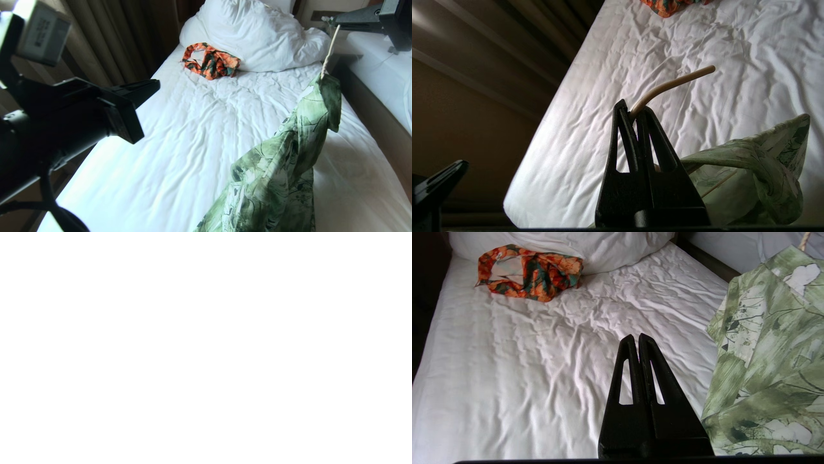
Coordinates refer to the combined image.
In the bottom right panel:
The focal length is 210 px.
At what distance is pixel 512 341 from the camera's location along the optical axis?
25.95 inches

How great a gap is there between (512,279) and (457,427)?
1.927ft

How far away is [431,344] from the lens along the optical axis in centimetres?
65.0

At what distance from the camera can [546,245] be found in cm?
86.2

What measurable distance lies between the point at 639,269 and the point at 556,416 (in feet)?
2.43

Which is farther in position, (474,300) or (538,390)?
(474,300)

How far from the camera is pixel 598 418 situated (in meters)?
0.49

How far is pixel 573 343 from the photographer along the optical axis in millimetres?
648

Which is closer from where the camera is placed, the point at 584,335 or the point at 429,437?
the point at 429,437

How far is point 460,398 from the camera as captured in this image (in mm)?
520

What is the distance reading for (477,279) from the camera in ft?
2.95

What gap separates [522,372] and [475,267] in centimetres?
70.6

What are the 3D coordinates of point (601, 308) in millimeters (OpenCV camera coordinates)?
(-63, -158, 770)

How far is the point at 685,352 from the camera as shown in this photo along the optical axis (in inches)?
24.54

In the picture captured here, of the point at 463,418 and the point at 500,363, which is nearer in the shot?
the point at 463,418

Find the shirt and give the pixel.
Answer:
[772,360]

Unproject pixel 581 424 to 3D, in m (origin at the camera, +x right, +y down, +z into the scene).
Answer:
(-0.085, 0.169, 0.479)

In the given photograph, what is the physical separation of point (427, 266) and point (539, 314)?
54.85 inches
